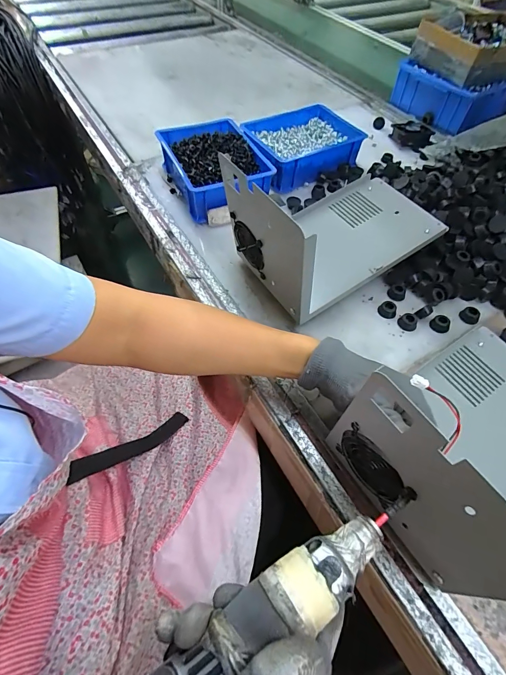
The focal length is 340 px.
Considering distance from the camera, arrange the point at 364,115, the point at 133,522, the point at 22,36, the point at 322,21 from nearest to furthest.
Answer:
the point at 133,522 < the point at 364,115 < the point at 22,36 < the point at 322,21

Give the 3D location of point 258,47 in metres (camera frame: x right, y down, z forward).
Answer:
(0.016, -0.860, 1.002)

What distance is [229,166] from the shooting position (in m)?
0.366

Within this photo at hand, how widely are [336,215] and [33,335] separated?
0.444 meters

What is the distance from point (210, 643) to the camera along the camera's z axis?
7.91 inches

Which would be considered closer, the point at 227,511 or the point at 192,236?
the point at 227,511

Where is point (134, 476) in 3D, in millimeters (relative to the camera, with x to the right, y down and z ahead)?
(-145, 169, 426)

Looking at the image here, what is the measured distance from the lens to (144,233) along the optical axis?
0.635 m

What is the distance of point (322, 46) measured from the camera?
1024mm

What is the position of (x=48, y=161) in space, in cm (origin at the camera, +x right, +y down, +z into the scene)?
(-58.7, -50.8, 98.8)

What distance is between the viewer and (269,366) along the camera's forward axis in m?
0.333

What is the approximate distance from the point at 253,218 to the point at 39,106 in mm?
962

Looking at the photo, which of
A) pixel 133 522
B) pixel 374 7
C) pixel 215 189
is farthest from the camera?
pixel 374 7

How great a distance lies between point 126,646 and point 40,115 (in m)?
1.207

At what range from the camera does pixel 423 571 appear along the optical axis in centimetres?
30.2

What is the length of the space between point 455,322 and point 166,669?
477 mm

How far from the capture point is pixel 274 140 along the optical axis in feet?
2.118

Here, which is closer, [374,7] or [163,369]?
[163,369]

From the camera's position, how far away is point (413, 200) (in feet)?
1.738

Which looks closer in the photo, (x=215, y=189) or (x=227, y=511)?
(x=227, y=511)

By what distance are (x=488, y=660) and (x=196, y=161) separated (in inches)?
26.33

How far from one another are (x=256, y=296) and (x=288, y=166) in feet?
0.836

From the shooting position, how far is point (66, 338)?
11.22 inches
